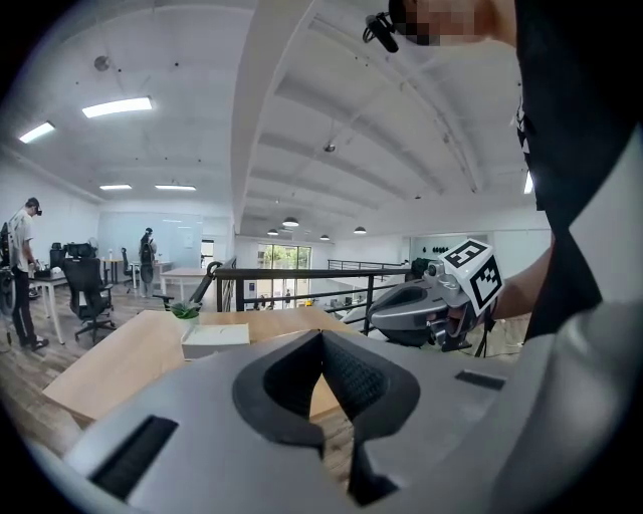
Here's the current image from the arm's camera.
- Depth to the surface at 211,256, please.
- 188.6 in.
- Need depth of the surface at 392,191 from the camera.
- 198.1 in.
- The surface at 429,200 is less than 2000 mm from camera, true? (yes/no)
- No.
